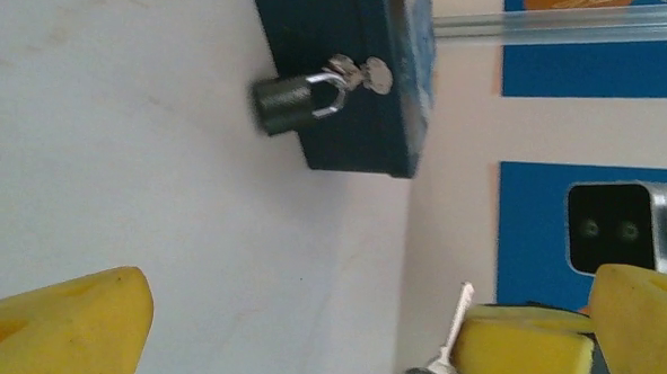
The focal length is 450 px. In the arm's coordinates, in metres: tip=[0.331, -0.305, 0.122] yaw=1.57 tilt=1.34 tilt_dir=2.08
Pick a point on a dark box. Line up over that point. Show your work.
Dark box: pixel (339, 12)
Where the gripper would land: (9, 253)
Offset right in the picture: about 0.127 m
Offset up in the picture: about 0.096 m
Picture right, in the arm's axes = (cos(yaw), sin(yaw)) = (cos(1.57), sin(1.57)) = (0.001, 1.000)
Picture up, in the arm's axes = (-sin(yaw), cos(yaw)) = (-1.000, 0.001)
Move = offset right * picture right + offset up * picture up = 0.127 * (0.001, 1.000) + 0.096 * (-1.000, 0.001) = (-0.096, 0.127) m
New position = tip + move = (0.331, -0.305) + (-0.096, 0.127) = (0.235, -0.178) m
Distance to move = sqrt((-0.096)^2 + 0.127^2) = 0.159 m
Lined up before moving (within 0.02 m)? 0.159 >= 0.02, so no
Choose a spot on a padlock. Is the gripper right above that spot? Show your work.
Padlock: pixel (289, 103)
Where the gripper would land: (9, 253)
Offset right in the picture: about 0.129 m
Offset up in the picture: about 0.049 m
Picture right, in the arm's axes = (cos(yaw), sin(yaw)) = (cos(1.57), sin(1.57)) = (0.001, 1.000)
Picture up, in the arm's axes = (-sin(yaw), cos(yaw)) = (-1.000, 0.001)
Move = offset right * picture right + offset up * picture up = 0.129 * (0.001, 1.000) + 0.049 * (-1.000, 0.001) = (-0.049, 0.129) m
New position = tip + move = (0.331, -0.305) + (-0.049, 0.129) = (0.282, -0.176) m
Distance to move = sqrt((-0.049)^2 + 0.129^2) = 0.138 m
Lined up (within 0.02 m)? 0.138 >= 0.02, so no
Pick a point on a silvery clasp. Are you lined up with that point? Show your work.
Silvery clasp: pixel (361, 74)
Where the gripper would land: (9, 253)
Offset right in the picture: about 0.149 m
Offset up in the picture: about 0.065 m
Picture right, in the arm's axes = (cos(yaw), sin(yaw)) = (cos(1.57), sin(1.57)) = (0.001, 1.000)
Picture up, in the arm's axes = (-sin(yaw), cos(yaw)) = (-1.000, 0.001)
Move = offset right * picture right + offset up * picture up = 0.149 * (0.001, 1.000) + 0.065 * (-1.000, 0.001) = (-0.065, 0.149) m
New position = tip + move = (0.331, -0.305) + (-0.065, 0.149) = (0.266, -0.156) m
Distance to move = sqrt((-0.065)^2 + 0.149^2) = 0.163 m
Lined up (within 0.02 m)? 0.163 >= 0.02, so no
